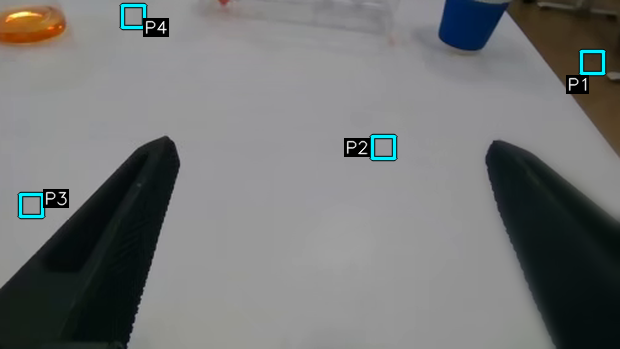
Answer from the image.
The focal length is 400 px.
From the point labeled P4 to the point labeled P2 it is 347 mm.
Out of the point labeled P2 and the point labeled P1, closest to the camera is the point labeled P2.
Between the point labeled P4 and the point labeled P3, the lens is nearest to the point labeled P3.
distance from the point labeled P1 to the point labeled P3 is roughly 2680 mm
